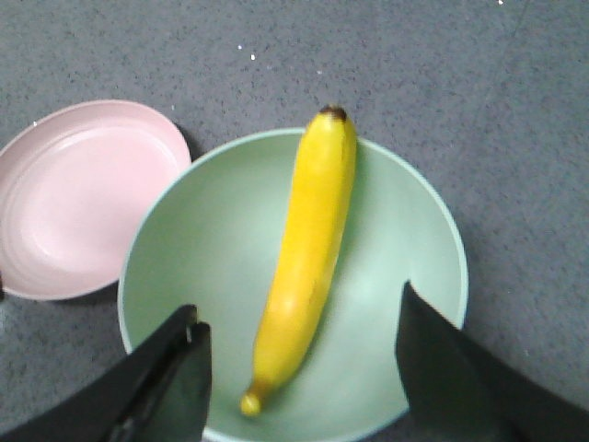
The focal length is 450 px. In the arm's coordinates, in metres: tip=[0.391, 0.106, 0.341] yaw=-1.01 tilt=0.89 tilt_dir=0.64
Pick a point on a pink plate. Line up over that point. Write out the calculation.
Pink plate: pixel (85, 170)
Spot straight below the gripper: (334, 411)
Gap right in the image ≈ -0.222 m
Gap up in the image ≈ 0.221 m
Image right, in the arm's axes = (cos(yaw), sin(yaw)) = (cos(-1.01), sin(-1.01)) = (0.532, -0.847)
Image up, in the arm's axes = (-sin(yaw), cos(yaw)) = (0.847, 0.532)
Move = gap right · image right + gap up · image up = -0.222 · (0.532, -0.847) + 0.221 · (0.847, 0.532) = (0.069, 0.306) m
Target = tip + move = (0.391, 0.106) + (0.069, 0.306) = (0.460, 0.412) m
Length of the move = √(0.069² + 0.306²) = 0.314 m
Lined up before moving (within 0.02 m)? 0.314 ≥ 0.02, so no
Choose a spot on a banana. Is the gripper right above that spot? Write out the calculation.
Banana: pixel (326, 154)
Spot straight below the gripper: (334, 411)
Gap right in the image ≈ 0.007 m
Gap up in the image ≈ 0.134 m
Image right, in the arm's axes = (cos(yaw), sin(yaw)) = (cos(-1.01), sin(-1.01)) = (0.532, -0.847)
Image up, in the arm's axes = (-sin(yaw), cos(yaw)) = (0.847, 0.532)
Move = gap right · image right + gap up · image up = 0.007 · (0.532, -0.847) + 0.134 · (0.847, 0.532) = (0.117, 0.065) m
Target = tip + move = (0.391, 0.106) + (0.117, 0.065) = (0.508, 0.171) m
Length of the move = √(0.117² + 0.065²) = 0.134 m
Lined up (within 0.02 m)? 0.134 ≥ 0.02, so no
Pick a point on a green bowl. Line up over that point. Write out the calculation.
Green bowl: pixel (205, 249)
Spot straight below the gripper: (334, 411)
Gap right in the image ≈ -0.086 m
Gap up in the image ≈ 0.112 m
Image right, in the arm's axes = (cos(yaw), sin(yaw)) = (cos(-1.01), sin(-1.01)) = (0.532, -0.847)
Image up, in the arm's axes = (-sin(yaw), cos(yaw)) = (0.847, 0.532)
Move = gap right · image right + gap up · image up = -0.086 · (0.532, -0.847) + 0.112 · (0.847, 0.532) = (0.049, 0.132) m
Target = tip + move = (0.391, 0.106) + (0.049, 0.132) = (0.440, 0.238) m
Length of the move = √(0.049² + 0.132²) = 0.141 m
Lined up before moving (within 0.02 m)? 0.141 ≥ 0.02, so no
